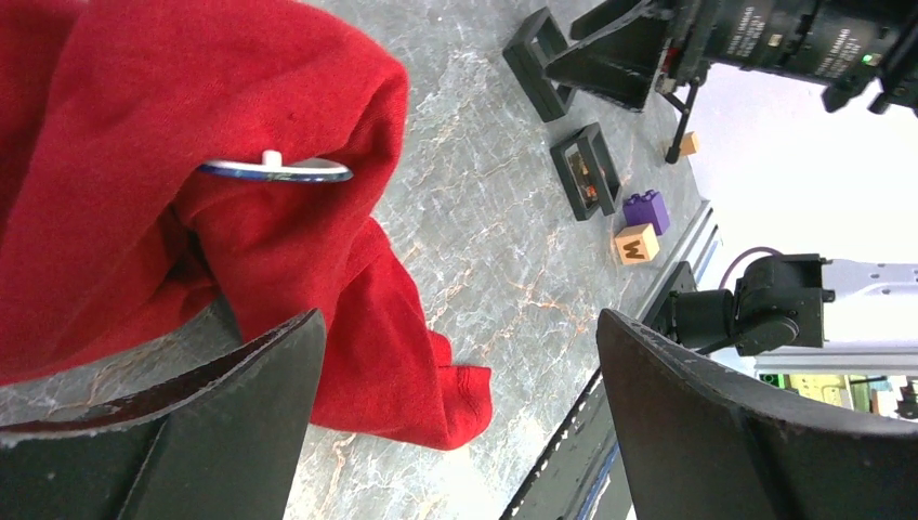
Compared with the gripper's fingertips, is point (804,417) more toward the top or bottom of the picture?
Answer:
bottom
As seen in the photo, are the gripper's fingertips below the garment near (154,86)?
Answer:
yes
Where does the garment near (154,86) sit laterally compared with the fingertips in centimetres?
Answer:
left by 7.6 centimeters
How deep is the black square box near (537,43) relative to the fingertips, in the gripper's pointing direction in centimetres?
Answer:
29.1 centimeters
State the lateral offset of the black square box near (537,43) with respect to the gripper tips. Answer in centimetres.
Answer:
right by 6.1 centimeters
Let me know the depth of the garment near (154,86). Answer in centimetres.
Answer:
11.5 centimeters
